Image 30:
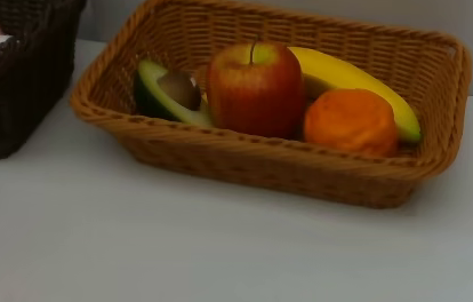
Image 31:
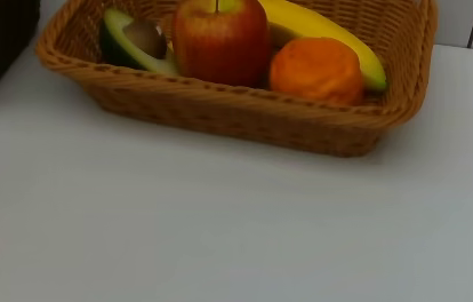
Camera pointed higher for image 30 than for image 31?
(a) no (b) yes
b
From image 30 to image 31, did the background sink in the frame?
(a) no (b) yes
a
